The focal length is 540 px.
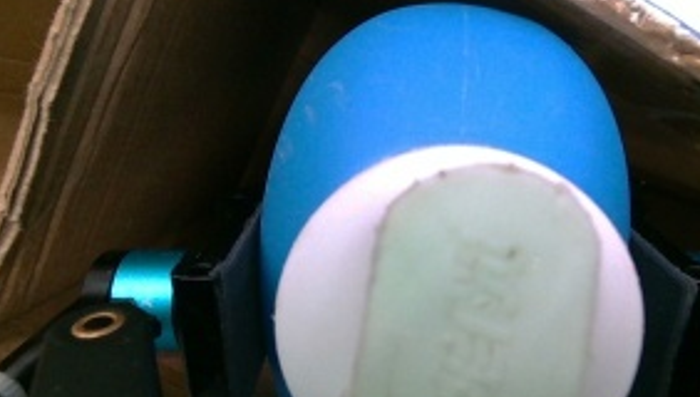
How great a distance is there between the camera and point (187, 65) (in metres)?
0.12

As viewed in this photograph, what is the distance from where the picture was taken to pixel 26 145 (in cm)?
7.6

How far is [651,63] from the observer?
0.07m

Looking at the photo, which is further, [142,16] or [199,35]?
[199,35]

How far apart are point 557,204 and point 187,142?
0.11 metres

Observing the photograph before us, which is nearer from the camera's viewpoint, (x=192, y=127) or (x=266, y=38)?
(x=192, y=127)

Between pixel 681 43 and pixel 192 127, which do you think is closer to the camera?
pixel 681 43

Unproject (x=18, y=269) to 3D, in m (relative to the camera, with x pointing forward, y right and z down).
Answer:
(0.083, -0.050, 0.011)

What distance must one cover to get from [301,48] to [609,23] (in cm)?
16.2

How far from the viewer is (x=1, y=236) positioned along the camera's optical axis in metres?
0.08

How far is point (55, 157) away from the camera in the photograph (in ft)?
0.27

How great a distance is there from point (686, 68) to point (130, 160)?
99 mm

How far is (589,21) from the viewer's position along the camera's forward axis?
0.07m

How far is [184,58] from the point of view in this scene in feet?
0.38

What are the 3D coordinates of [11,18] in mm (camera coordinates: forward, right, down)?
(202, -122, -65)

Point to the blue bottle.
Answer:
[448,137]

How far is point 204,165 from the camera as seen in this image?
0.17 metres
